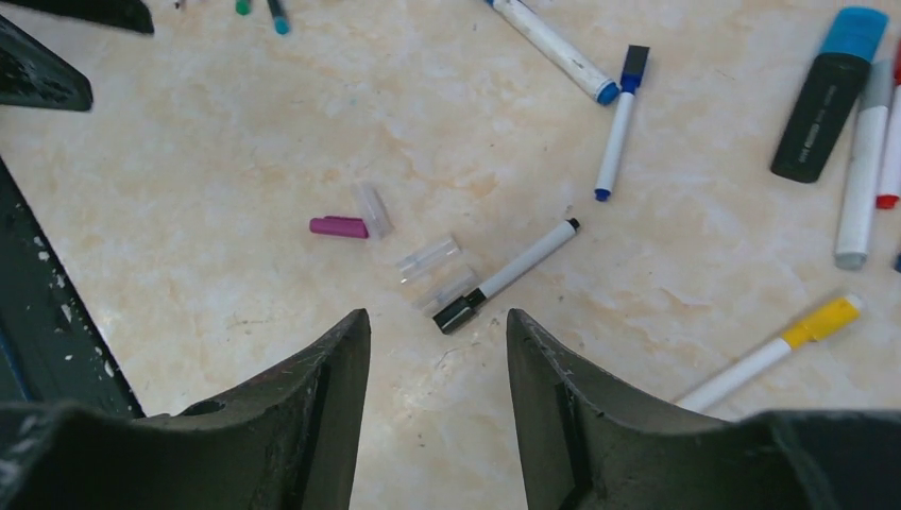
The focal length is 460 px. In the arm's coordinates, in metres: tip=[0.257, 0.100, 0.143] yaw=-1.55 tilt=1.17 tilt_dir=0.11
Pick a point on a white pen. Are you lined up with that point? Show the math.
White pen: pixel (859, 204)
Spot straight below the gripper: (489, 356)
Offset right in the picture ≈ 0.202 m
Offset up in the picture ≈ 0.075 m
Picture right, in the arm's axes = (cos(yaw), sin(yaw)) = (cos(-1.55), sin(-1.55)) = (0.021, -1.000)
Picture up, in the arm's axes = (-sin(yaw), cos(yaw)) = (1.000, 0.021)
Move = offset right * picture right + offset up * picture up = 0.202 * (0.021, -1.000) + 0.075 * (1.000, 0.021) = (0.079, -0.200) m
New position = tip + move = (0.257, 0.100) + (0.079, -0.200) = (0.336, -0.100) m
Distance to move = sqrt(0.079^2 + (-0.200)^2) = 0.215 m
Lined up (within 0.02 m)? 0.215 >= 0.02, so no
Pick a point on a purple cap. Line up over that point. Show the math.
Purple cap: pixel (333, 225)
Spot straight below the gripper: (489, 356)
Offset right in the picture ≈ -0.102 m
Offset up in the picture ≈ 0.087 m
Picture right, in the arm's axes = (cos(yaw), sin(yaw)) = (cos(-1.55), sin(-1.55)) = (0.021, -1.000)
Picture up, in the arm's axes = (-sin(yaw), cos(yaw)) = (1.000, 0.021)
Move = offset right * picture right + offset up * picture up = -0.102 * (0.021, -1.000) + 0.087 * (1.000, 0.021) = (0.085, 0.104) m
New position = tip + move = (0.257, 0.100) + (0.085, 0.104) = (0.342, 0.204) m
Distance to move = sqrt(0.085^2 + 0.104^2) = 0.134 m
Lined up already (within 0.02 m)? 0.134 >= 0.02, so no
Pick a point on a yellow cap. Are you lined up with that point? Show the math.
Yellow cap: pixel (839, 310)
Spot straight below the gripper: (489, 356)
Offset right in the picture ≈ 0.180 m
Offset up in the picture ≈ 0.018 m
Picture right, in the arm's axes = (cos(yaw), sin(yaw)) = (cos(-1.55), sin(-1.55)) = (0.021, -1.000)
Picture up, in the arm's axes = (-sin(yaw), cos(yaw)) = (1.000, 0.021)
Move = offset right * picture right + offset up * picture up = 0.180 * (0.021, -1.000) + 0.018 * (1.000, 0.021) = (0.022, -0.180) m
New position = tip + move = (0.257, 0.100) + (0.022, -0.180) = (0.279, -0.080) m
Distance to move = sqrt(0.022^2 + (-0.180)^2) = 0.181 m
Lined up (within 0.02 m)? 0.181 >= 0.02, so no
